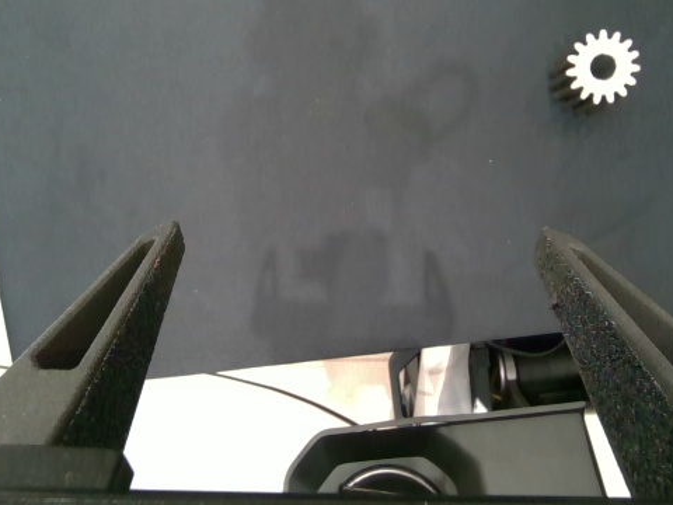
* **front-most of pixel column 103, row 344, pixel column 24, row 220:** pixel column 103, row 344
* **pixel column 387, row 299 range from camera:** 12.1 inches
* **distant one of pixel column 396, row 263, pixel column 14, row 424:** pixel column 396, row 263
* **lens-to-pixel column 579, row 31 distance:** 11.5 inches
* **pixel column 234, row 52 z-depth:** 11.6 inches
